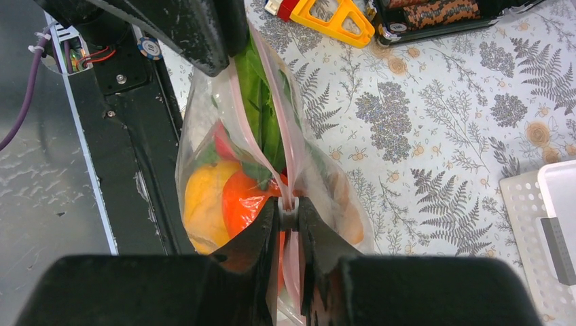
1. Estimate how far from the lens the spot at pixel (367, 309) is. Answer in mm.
~30 millimetres
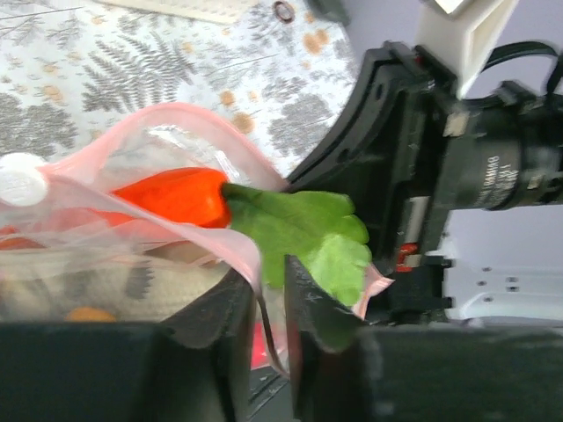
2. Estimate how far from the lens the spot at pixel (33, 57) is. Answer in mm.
~370 millimetres
